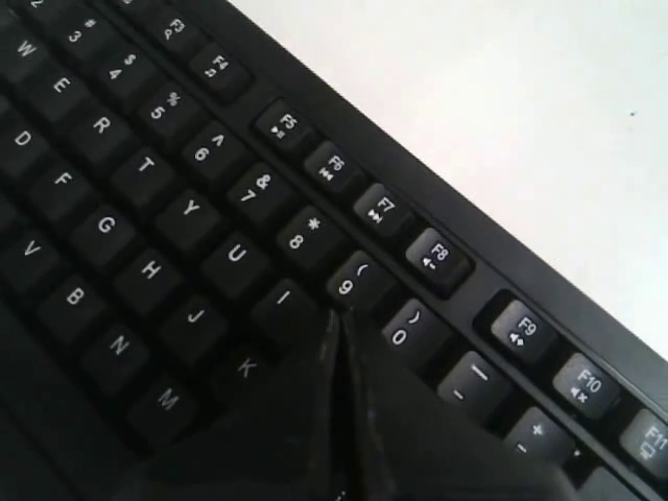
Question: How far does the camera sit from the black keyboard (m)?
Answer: 0.146 metres

